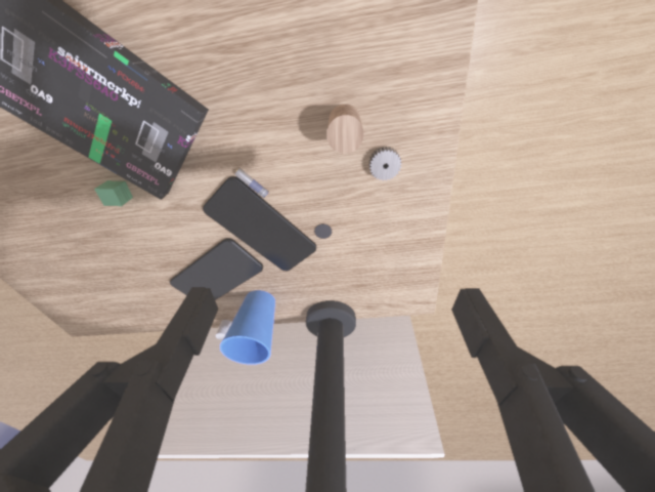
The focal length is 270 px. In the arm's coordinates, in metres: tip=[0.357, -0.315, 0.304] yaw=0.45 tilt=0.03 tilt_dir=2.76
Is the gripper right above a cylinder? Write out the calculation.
Cylinder: pixel (345, 129)
Where the gripper would land: (337, 142)
Error right in the picture ≈ 0.008 m
Error up in the picture ≈ 0.027 m
Picture right, in the arm's axes = (cos(yaw), sin(yaw)) = (cos(0.45), sin(0.45)) = (0.900, 0.435)
Picture up, in the arm's axes = (-sin(yaw), cos(yaw)) = (-0.435, 0.900)
Move = error right × picture right + error up × picture up = 0.008 × (0.900, 0.435) + 0.027 × (-0.435, 0.900) = (-0.005, 0.028) m
Target = tip + move = (0.357, -0.315) + (-0.005, 0.028) = (0.352, -0.287) m
Length of the move = √((-0.005)² + 0.028²) = 0.028 m
Lined up (within 0.02 m)? 0.028 ≥ 0.02, so no
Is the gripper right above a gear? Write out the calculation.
Gear: pixel (385, 168)
Where the gripper would land: (337, 142)
Error right in the picture ≈ 0.054 m
Error up in the picture ≈ -0.024 m
Picture right, in the arm's axes = (cos(yaw), sin(yaw)) = (cos(0.45), sin(0.45)) = (0.900, 0.435)
Picture up, in the arm's axes = (-sin(yaw), cos(yaw)) = (-0.435, 0.900)
Move = error right × picture right + error up × picture up = 0.054 × (0.900, 0.435) + (-0.024) × (-0.435, 0.900) = (0.059, 0.002) m
Target = tip + move = (0.357, -0.315) + (0.059, 0.002) = (0.416, -0.313) m
Length of the move = √(0.059² + 0.002²) = 0.059 m
Lined up (within 0.02 m)? 0.059 ≥ 0.02, so no
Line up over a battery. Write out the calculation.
Battery: pixel (251, 182)
Where the gripper would land: (337, 142)
Error right in the picture ≈ -0.103 m
Error up in the picture ≈ -0.043 m
Picture right, in the arm's axes = (cos(yaw), sin(yaw)) = (cos(0.45), sin(0.45)) = (0.900, 0.435)
Picture up, in the arm's axes = (-sin(yaw), cos(yaw)) = (-0.435, 0.900)
Move = error right × picture right + error up × picture up = -0.103 × (0.900, 0.435) + (-0.043) × (-0.435, 0.900) = (-0.074, -0.084) m
Target = tip + move = (0.357, -0.315) + (-0.074, -0.084) = (0.283, -0.399) m
Length of the move = √((-0.074)² + (-0.084)²) = 0.112 m
Lined up before the move (within 0.02 m)? 0.112 ≥ 0.02, so no
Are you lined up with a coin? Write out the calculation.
Coin: pixel (322, 231)
Where the gripper would land: (337, 142)
Error right in the picture ≈ -0.019 m
Error up in the picture ≈ -0.118 m
Picture right, in the arm's axes = (cos(yaw), sin(yaw)) = (cos(0.45), sin(0.45)) = (0.900, 0.435)
Picture up, in the arm's axes = (-sin(yaw), cos(yaw)) = (-0.435, 0.900)
Move = error right × picture right + error up × picture up = -0.019 × (0.900, 0.435) + (-0.118) × (-0.435, 0.900) = (0.034, -0.114) m
Target = tip + move = (0.357, -0.315) + (0.034, -0.114) = (0.391, -0.429) m
Length of the move = √(0.034² + (-0.114)²) = 0.119 m
Lined up (within 0.02 m)? 0.119 ≥ 0.02, so no
